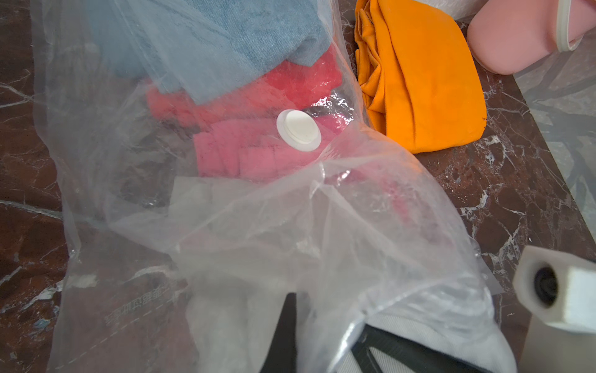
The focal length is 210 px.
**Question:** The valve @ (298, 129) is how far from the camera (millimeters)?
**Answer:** I'd estimate 229 mm.

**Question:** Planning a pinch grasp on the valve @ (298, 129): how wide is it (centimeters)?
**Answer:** 5.5 cm or so.

